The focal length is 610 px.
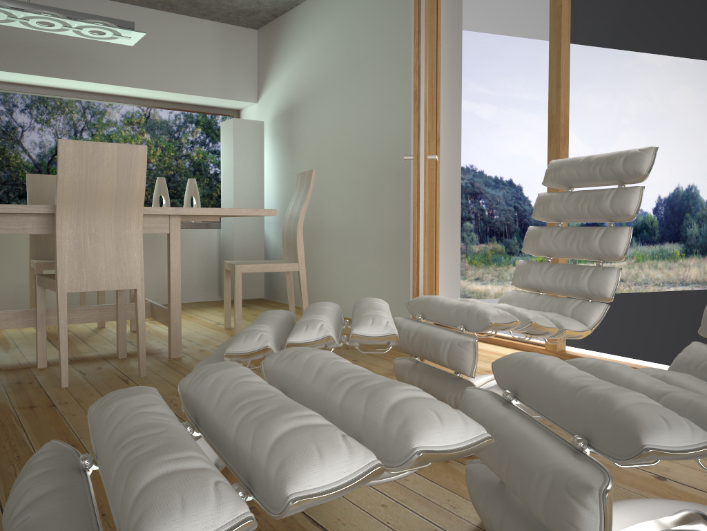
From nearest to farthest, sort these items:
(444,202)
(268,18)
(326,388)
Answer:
(326,388) < (444,202) < (268,18)

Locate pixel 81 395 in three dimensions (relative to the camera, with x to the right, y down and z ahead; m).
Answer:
(-1.07, 0.58, 2.40)

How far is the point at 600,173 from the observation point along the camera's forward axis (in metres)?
2.45

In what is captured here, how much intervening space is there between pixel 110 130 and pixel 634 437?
17.2ft

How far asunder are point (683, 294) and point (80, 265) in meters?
2.56

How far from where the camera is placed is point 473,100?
1823 cm

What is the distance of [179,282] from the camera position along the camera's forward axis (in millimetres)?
3081

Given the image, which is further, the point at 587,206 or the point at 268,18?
the point at 268,18

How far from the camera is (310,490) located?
2.22 feet

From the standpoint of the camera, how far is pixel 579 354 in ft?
9.93

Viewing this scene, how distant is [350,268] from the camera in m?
4.41

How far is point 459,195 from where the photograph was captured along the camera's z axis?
13.4 feet

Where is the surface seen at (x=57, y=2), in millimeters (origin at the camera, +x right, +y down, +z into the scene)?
(-2246, -1855, 4646)

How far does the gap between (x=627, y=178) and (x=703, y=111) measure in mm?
512

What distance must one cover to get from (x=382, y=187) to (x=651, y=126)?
1776mm

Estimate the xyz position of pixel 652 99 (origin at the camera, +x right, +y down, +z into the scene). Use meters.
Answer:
(1.32, -0.65, 2.70)

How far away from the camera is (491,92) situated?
18.4 meters

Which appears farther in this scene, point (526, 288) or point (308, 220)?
point (308, 220)

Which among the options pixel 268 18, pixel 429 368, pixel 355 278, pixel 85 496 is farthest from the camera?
pixel 268 18

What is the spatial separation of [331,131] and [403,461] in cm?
400

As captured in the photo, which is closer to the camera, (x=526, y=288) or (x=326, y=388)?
(x=326, y=388)

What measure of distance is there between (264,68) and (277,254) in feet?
5.48

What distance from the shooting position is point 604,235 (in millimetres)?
2300
